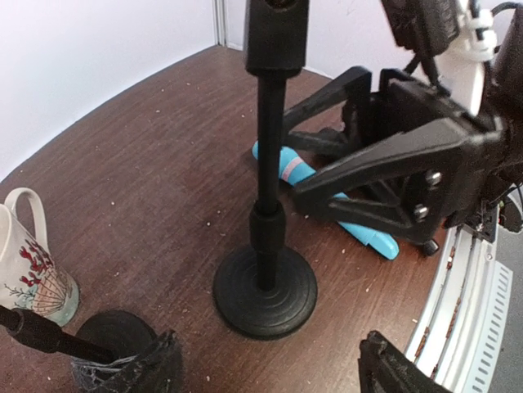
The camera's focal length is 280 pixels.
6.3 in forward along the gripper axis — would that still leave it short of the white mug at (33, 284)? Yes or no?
no

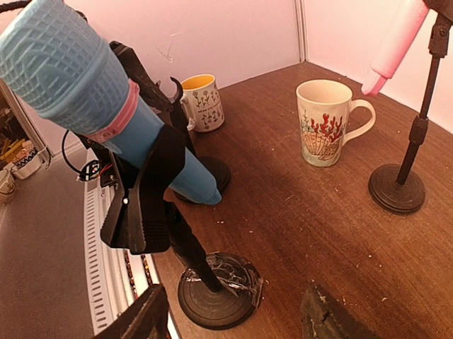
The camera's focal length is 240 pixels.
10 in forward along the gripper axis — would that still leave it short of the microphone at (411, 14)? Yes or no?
no

